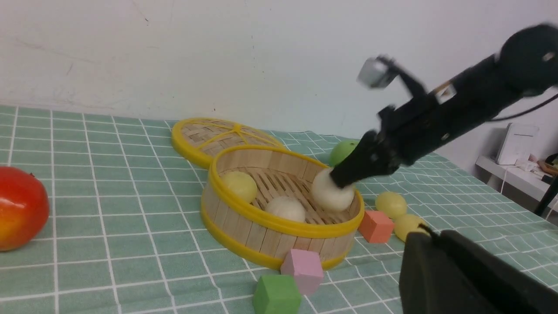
Comparing point (468, 214) and point (430, 77), the more distant object is point (430, 77).
Weighing point (158, 200) against point (480, 90) for camera distance, the nearer is point (480, 90).
The Euclidean distance from point (158, 200) to point (395, 223) measures 0.36 meters.
The picture puts point (395, 223) at a depth of 0.63 meters.
Point (335, 93) appears at a camera distance of 0.95 meters.
In camera coordinates, point (226, 95) has a depth of 0.82 meters.
